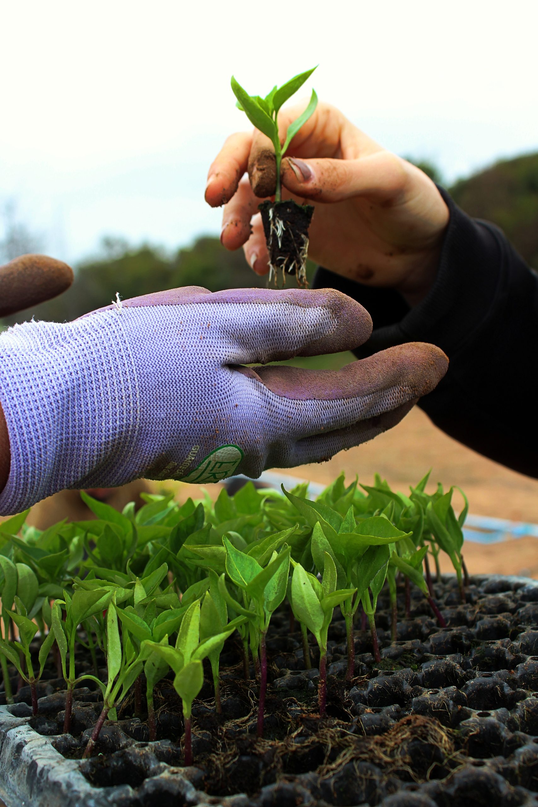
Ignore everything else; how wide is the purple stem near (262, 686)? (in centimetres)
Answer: 0.2 centimeters.
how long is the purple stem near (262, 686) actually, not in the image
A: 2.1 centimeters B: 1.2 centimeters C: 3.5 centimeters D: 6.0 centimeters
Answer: C
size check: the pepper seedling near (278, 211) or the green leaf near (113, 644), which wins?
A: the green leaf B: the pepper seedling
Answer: B
